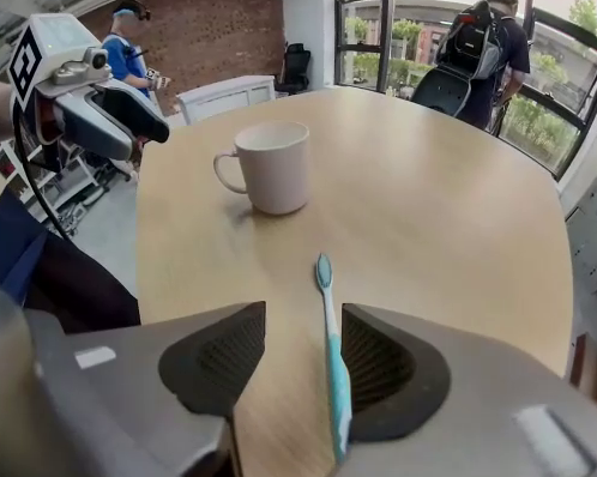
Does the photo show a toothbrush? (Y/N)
Y
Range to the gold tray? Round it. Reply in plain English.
I can't tell, because I don't see any gold tray.
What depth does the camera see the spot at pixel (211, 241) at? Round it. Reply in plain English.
About 20 cm from the camera.
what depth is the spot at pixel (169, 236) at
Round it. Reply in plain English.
About 20 cm from the camera.
